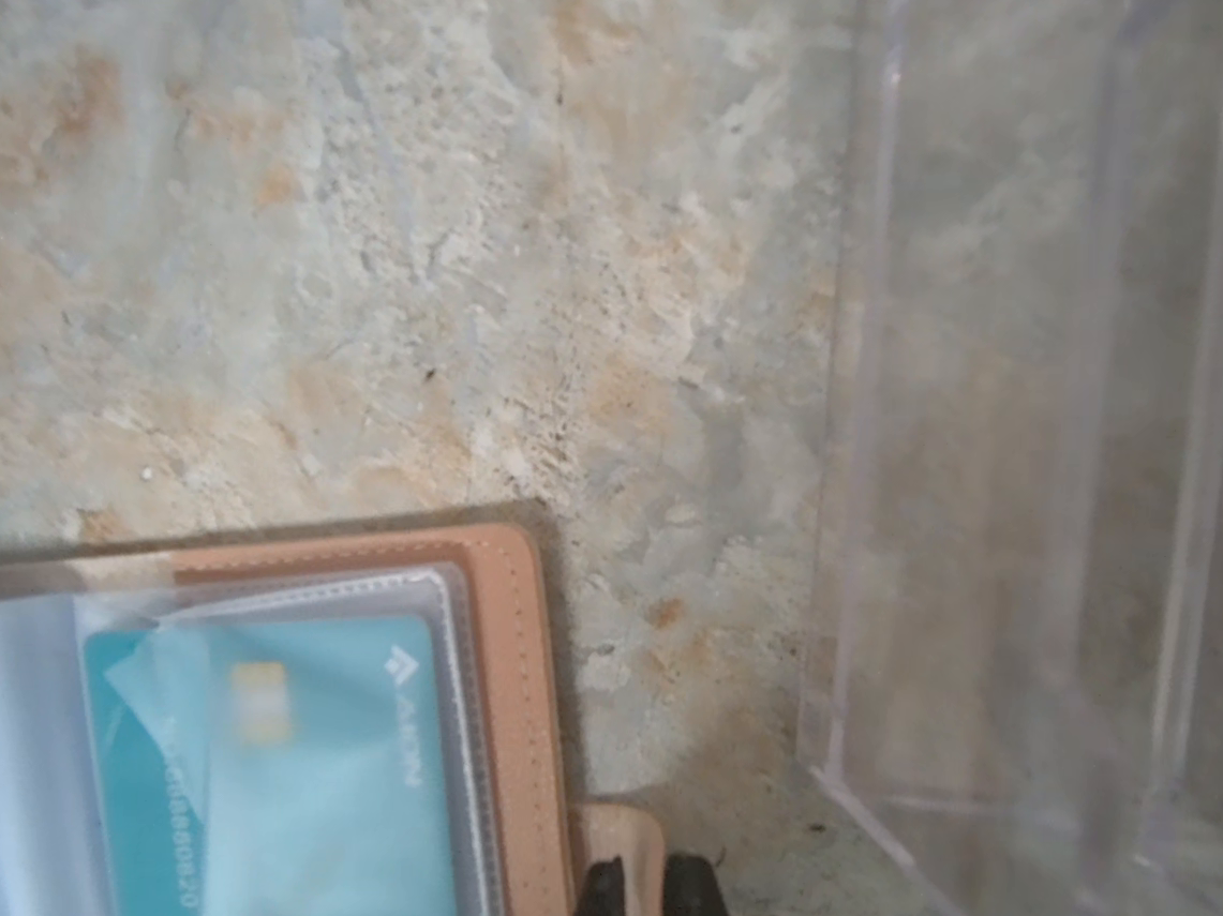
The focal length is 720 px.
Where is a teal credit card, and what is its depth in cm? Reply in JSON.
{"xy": [268, 738], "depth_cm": 11.2}
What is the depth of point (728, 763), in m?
0.109
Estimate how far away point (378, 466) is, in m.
0.113
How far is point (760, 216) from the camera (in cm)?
10.3
